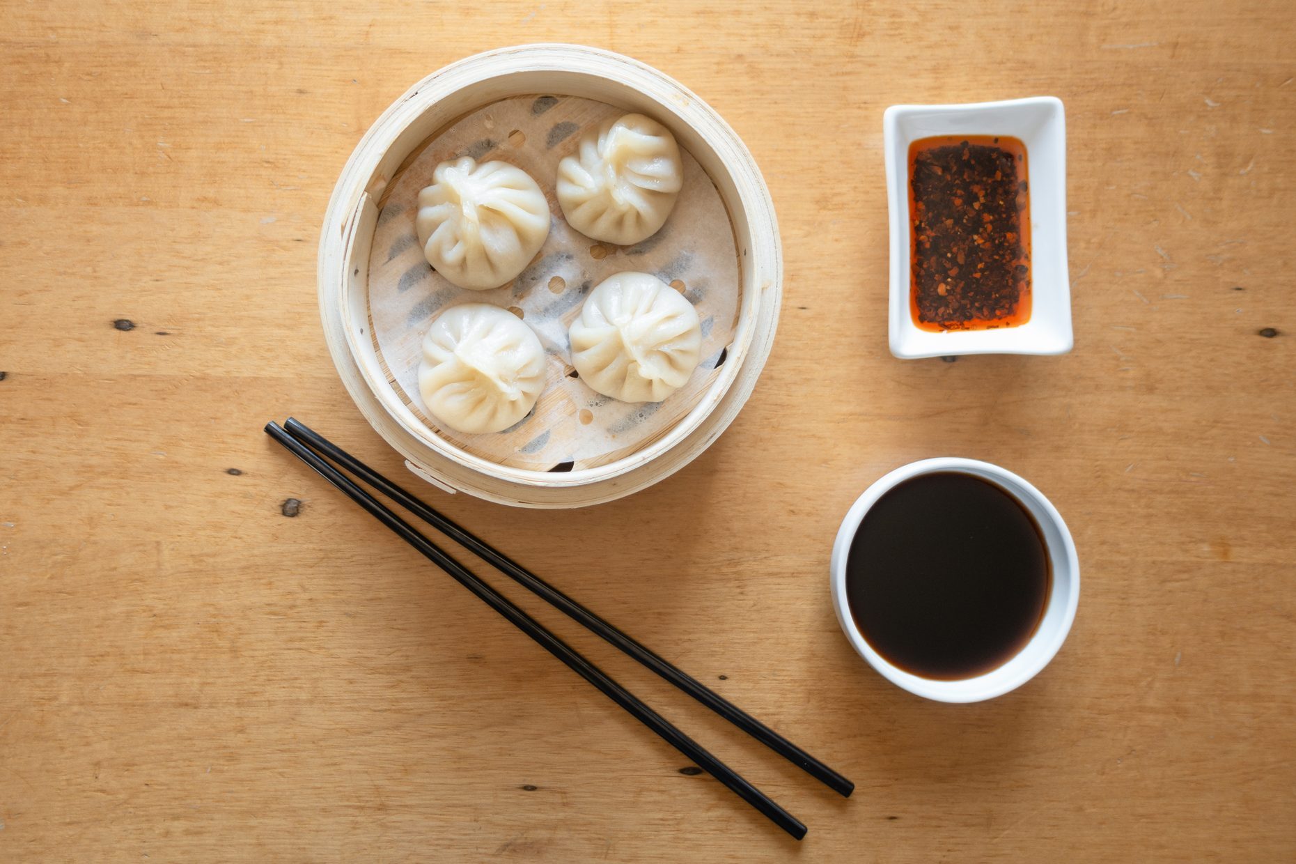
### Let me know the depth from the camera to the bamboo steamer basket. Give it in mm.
approximately 319 mm

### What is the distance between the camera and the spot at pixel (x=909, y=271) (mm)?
approximately 345 mm

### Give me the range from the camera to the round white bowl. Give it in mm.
approximately 345 mm

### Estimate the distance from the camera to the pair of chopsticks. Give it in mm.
approximately 349 mm

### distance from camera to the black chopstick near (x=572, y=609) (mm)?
approximately 349 mm

